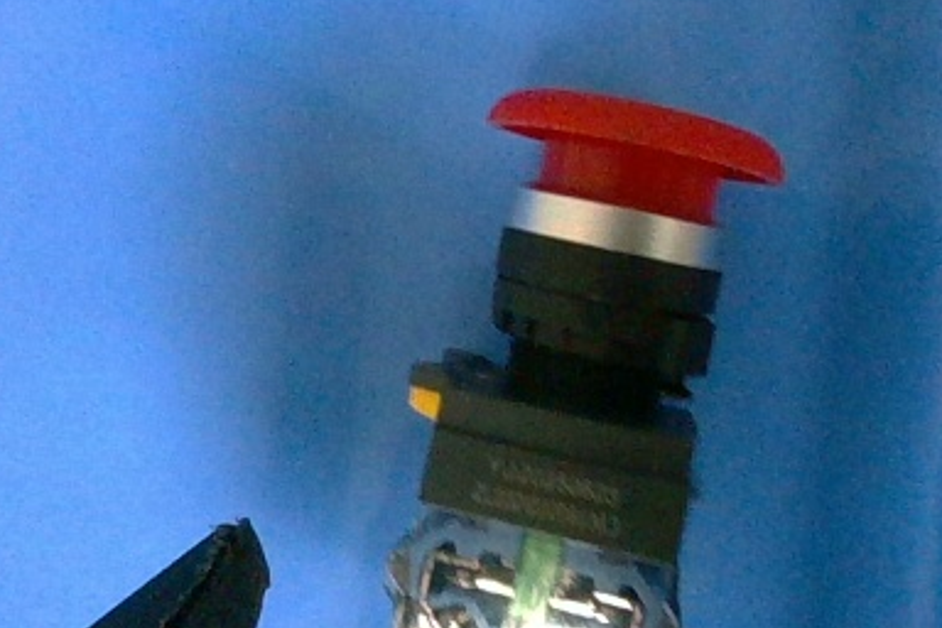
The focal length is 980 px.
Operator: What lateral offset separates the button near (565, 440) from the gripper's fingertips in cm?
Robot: left by 0.7 centimetres
